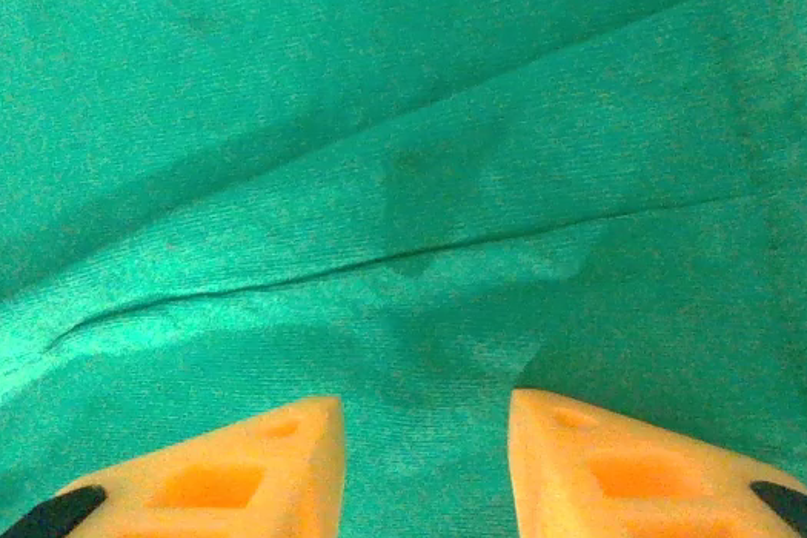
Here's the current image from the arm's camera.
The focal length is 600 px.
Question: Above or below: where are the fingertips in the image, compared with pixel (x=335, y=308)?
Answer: The fingertips appear below pixel (x=335, y=308) in the image.

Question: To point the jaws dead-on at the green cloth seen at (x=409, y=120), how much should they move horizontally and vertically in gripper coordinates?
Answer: Aligning the claw with the green cloth seen at (x=409, y=120) in gripper coordinates takes 3 mm left and 44 mm up.

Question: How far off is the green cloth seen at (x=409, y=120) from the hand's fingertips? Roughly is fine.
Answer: About 47 mm from the green cloth seen at (x=409, y=120).

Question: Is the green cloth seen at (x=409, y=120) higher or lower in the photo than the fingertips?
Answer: The green cloth seen at (x=409, y=120) is higher in the photo.

